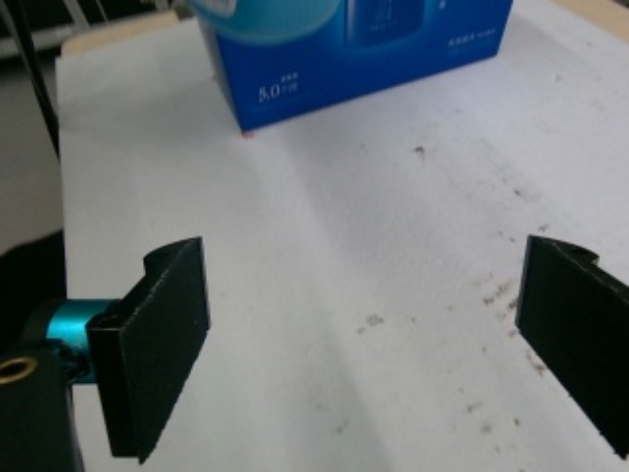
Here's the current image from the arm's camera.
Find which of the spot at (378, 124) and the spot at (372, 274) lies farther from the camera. spot at (378, 124)
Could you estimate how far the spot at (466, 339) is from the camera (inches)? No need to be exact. 9
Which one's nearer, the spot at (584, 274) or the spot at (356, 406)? spot at (584, 274)
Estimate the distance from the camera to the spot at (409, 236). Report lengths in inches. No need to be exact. 11
